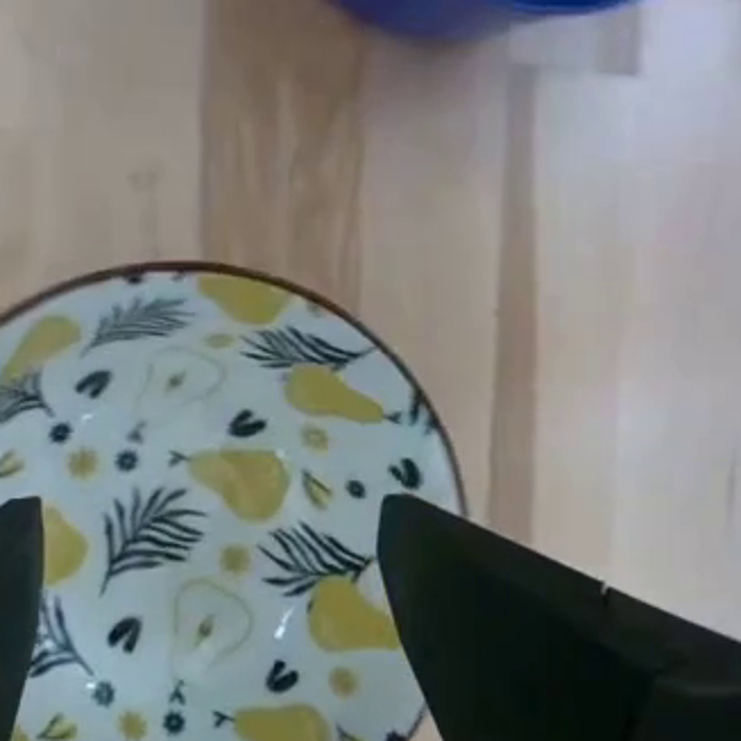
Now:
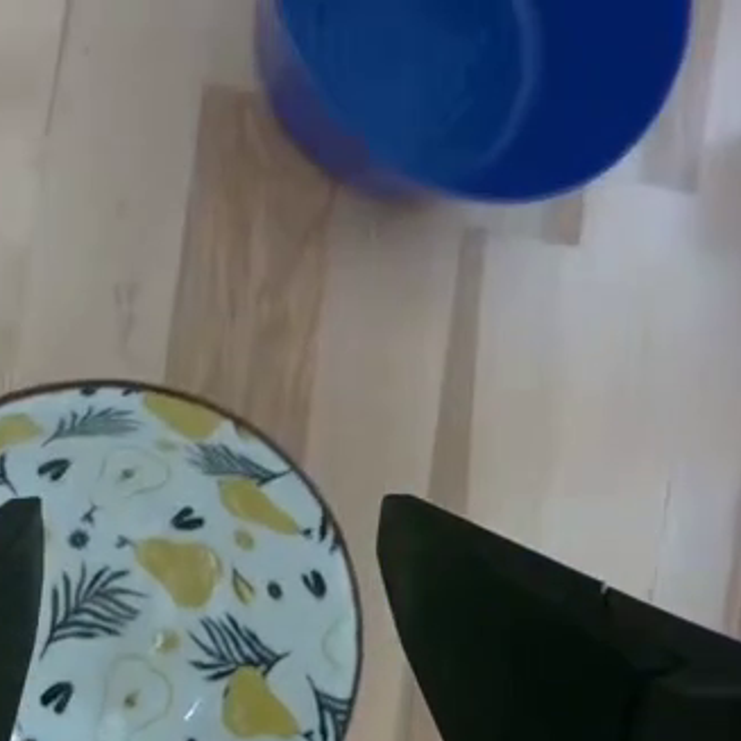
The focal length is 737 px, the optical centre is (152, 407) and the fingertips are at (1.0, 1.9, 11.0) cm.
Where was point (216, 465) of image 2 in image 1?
[281, 355]
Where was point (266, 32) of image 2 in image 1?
out of view
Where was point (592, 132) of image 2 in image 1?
out of view
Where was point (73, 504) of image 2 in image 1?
[118, 422]
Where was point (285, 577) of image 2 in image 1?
[368, 472]
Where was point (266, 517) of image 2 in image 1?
[342, 408]
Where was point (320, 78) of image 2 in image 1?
out of view
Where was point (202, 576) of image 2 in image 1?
[269, 485]
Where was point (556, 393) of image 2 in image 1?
[624, 251]
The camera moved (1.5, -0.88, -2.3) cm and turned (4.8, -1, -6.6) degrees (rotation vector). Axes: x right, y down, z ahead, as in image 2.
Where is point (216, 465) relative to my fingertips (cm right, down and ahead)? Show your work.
In image 1: (281, 355)
Lens distortion: small
With the camera's turn undone = (281, 355) rotated by (-4.8, 1, 6.6) degrees = (296, 433)
Shift in x = 296 - 216 = 80 px
Pixels from centre = 296 - 152 = 144 px
Depth = (focal length * move right - pixels from centre * move ahead) / shift = (737 * 1.5 - 144 * (-2.3)) / 80 = (1105.5 - (-331.2)) / 80 = 1436.7 / 80 = 18.0 cm
Right of the camera = (x - centre x) * depth / focal length = (216 - 152) * 18.0 / 737 = 1.6 cm
Down from the camera = (y - centre y) * depth / focal length = (465 - 407) * 18.0 / 737 = 1.4 cm
From the fingertips = (right, down, depth) - fingertips = (1.6, 1.4, 18.0) - (1.0, 1.9, 11.0) = (0.6, -0.5, 7.0) cm
Between the fingers? no
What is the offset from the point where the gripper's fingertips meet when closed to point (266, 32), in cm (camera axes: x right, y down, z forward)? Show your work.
In image 1: out of view, so can't triangulate
Depth ≈ 20.4 cm
Right of the camera = (x - centre x) * depth / focal length = (266 - 152) * 20.4 / 737 = 3.2 cm
Down from the camera = (y - centre y) * depth / focal length = (32 - 407) * 20.4 / 737 = -10.4 cm
From the fingertips = (right, down, depth) - fingertips = (3.2, -10.4, 20.4) - (1.0, 1.9, 11.0) = (2.2, -12.3, 9.4) cm
Between the fingers? no
